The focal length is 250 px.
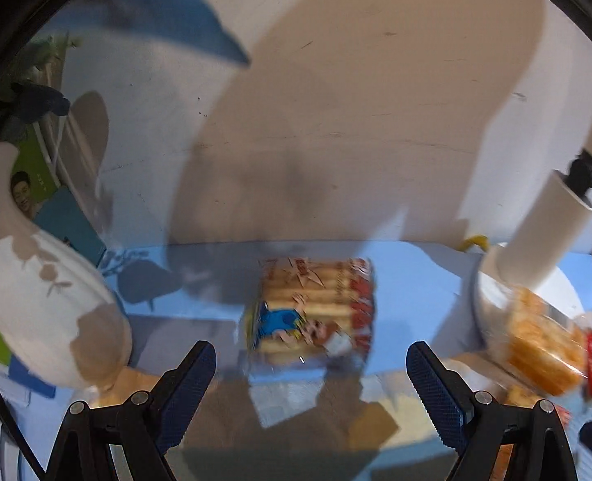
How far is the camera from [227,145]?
150 mm

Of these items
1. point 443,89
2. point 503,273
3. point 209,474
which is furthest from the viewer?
point 503,273

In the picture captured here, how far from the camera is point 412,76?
11.2cm

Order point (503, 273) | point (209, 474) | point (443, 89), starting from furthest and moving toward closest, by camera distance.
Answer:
point (503, 273) > point (443, 89) > point (209, 474)

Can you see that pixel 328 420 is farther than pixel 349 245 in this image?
No

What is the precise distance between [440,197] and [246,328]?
0.171m

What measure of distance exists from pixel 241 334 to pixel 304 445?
82mm

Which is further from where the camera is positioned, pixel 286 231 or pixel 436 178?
pixel 286 231

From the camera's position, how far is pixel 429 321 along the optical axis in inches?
6.00

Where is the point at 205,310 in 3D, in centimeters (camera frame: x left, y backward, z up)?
(6.7, -17.2, -5.0)

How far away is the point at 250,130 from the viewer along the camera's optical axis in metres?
0.143

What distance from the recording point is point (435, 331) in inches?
5.76

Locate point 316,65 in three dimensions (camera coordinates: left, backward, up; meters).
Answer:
(-0.010, -0.114, 0.096)

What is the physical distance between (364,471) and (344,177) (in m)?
0.178

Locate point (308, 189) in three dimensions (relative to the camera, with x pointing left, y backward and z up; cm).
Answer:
(-0.8, -17.3, 3.5)

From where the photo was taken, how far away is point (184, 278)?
194mm

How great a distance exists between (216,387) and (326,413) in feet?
0.220

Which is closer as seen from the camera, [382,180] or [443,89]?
[443,89]

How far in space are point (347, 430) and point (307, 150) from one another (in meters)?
0.165

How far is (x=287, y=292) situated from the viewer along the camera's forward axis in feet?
0.474

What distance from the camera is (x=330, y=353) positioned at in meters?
0.114

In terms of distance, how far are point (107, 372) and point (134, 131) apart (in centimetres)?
16.5

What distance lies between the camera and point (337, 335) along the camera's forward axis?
0.121 m
